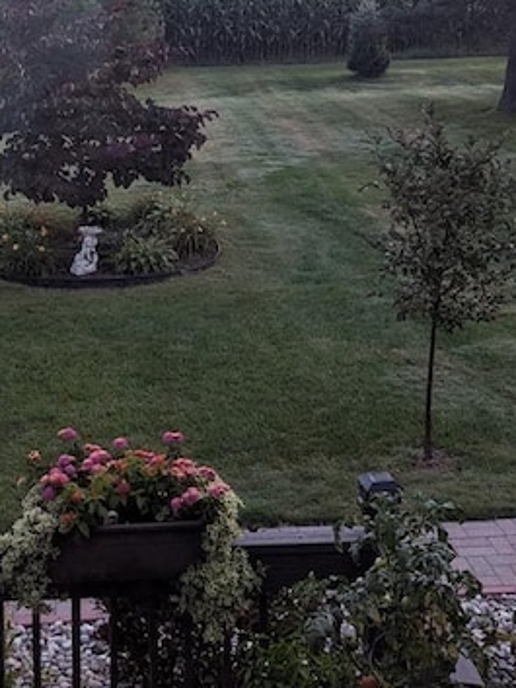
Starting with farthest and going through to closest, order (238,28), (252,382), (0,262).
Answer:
1. (238,28)
2. (0,262)
3. (252,382)

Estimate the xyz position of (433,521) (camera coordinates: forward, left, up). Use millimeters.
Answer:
(3427, -533, -527)

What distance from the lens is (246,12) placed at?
1092 inches

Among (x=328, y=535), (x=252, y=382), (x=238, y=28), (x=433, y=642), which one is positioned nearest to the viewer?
(x=433, y=642)

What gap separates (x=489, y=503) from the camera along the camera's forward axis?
6.24m

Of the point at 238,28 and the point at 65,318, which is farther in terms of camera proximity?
the point at 238,28

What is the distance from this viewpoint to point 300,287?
10002mm

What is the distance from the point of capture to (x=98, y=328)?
29.3 feet

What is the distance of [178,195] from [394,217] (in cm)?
686

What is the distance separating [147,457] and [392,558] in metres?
0.91

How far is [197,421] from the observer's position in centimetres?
710

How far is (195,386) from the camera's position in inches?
303

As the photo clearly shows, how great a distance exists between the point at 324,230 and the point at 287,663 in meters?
8.98

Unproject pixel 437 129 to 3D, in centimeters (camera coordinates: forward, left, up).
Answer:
(667, -114, 136)

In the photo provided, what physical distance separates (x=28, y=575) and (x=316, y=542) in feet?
3.09

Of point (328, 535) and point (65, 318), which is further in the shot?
point (65, 318)

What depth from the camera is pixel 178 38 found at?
91.4 feet

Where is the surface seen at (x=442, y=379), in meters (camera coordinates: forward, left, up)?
(8.05, -1.36, -0.23)

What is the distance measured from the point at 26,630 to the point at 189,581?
159cm

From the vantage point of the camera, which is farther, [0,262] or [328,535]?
[0,262]

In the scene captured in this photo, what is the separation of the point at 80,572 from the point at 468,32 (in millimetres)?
19519

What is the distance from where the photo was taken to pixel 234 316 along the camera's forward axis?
9232 millimetres

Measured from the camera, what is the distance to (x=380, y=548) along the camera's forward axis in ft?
11.1
